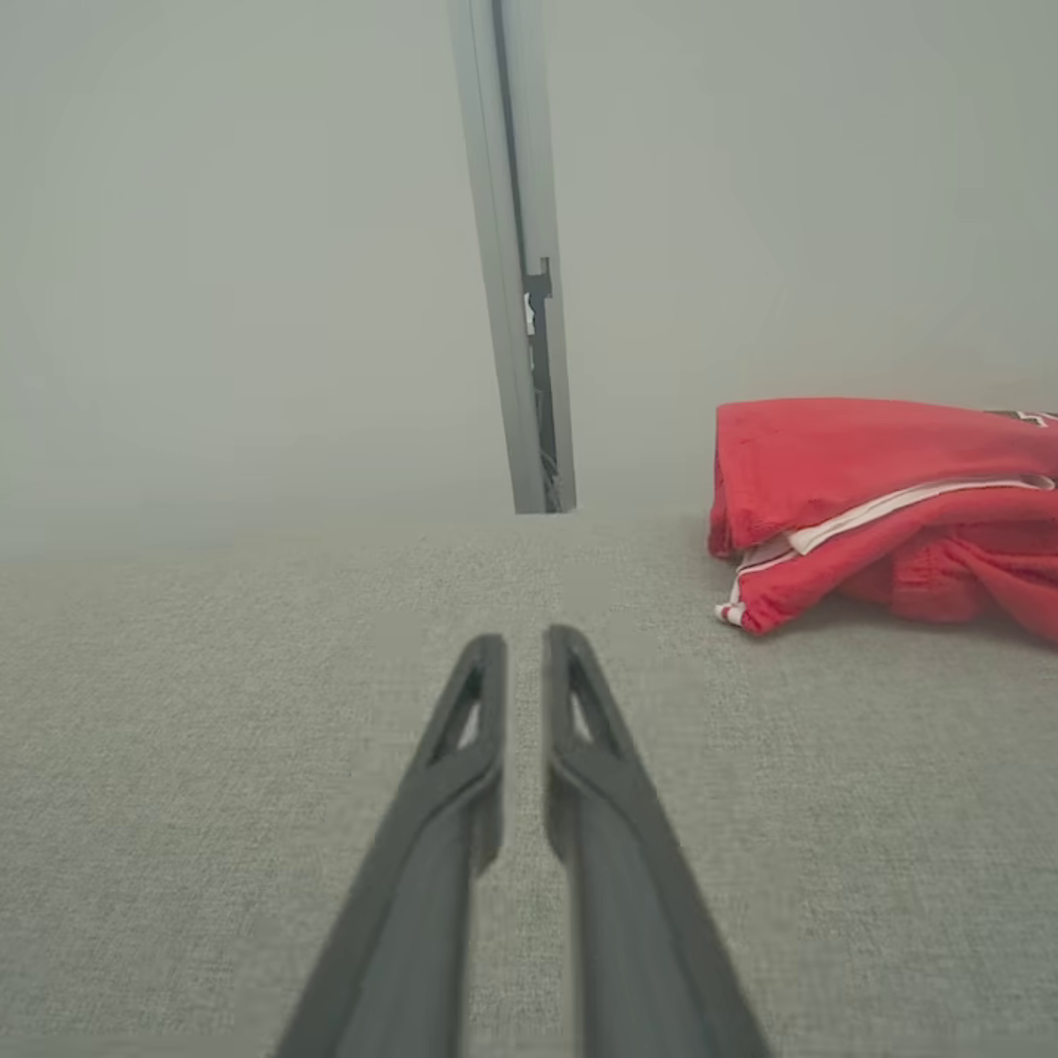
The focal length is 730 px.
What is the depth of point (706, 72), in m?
0.602
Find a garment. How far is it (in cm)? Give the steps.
Position in the image: (944, 515)
Endpoints: (983, 615), (998, 412)
Size in the image = √((998 − 983)² + (615 − 412)²) = 204 px
True size ≈ 9.1 cm
Distance from the camera = focal length × true size / size in the image = 730 × 9.1 / 204 = 32.6 cm
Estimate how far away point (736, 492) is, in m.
0.354
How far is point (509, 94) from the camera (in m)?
0.639
